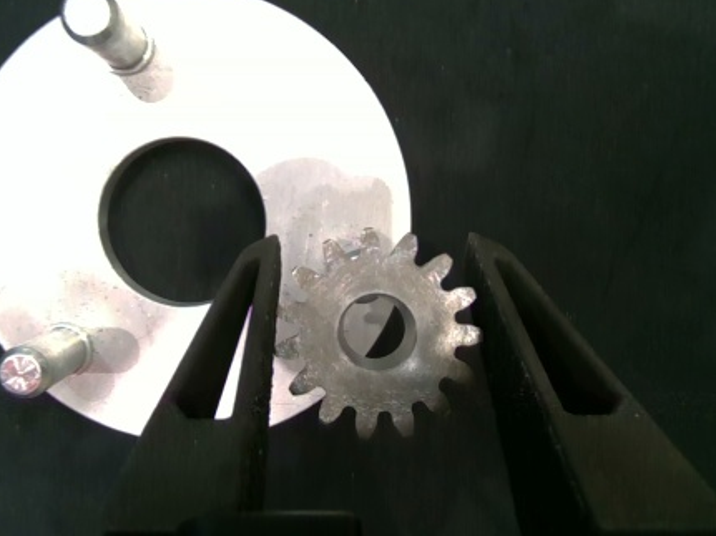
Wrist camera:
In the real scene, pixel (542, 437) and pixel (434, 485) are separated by 109 millimeters, point to point.
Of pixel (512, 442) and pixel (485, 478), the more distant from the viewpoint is pixel (485, 478).
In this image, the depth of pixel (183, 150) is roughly 163 millimeters.
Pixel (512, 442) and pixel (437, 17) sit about 125 millimeters from each other.
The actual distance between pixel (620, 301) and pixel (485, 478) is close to 71 millimeters.
